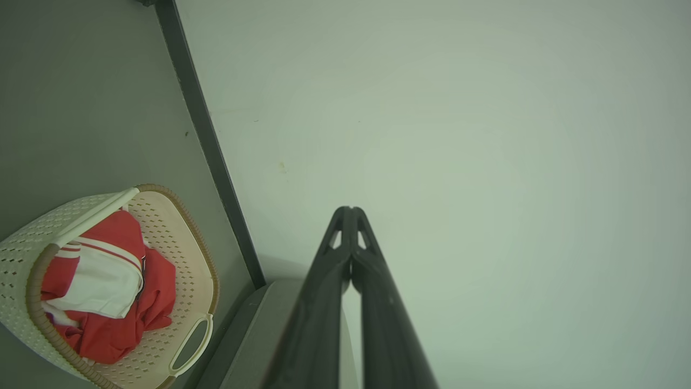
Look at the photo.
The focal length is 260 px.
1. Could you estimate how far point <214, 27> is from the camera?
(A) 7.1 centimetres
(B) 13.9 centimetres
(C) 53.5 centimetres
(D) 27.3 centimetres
C
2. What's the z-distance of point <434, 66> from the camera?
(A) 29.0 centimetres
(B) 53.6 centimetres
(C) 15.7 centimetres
B
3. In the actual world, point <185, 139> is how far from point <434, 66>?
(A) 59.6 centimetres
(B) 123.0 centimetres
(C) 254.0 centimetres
A
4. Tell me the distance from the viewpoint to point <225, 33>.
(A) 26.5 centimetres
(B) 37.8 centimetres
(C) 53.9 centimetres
C
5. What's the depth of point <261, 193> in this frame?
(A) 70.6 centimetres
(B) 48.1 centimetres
A
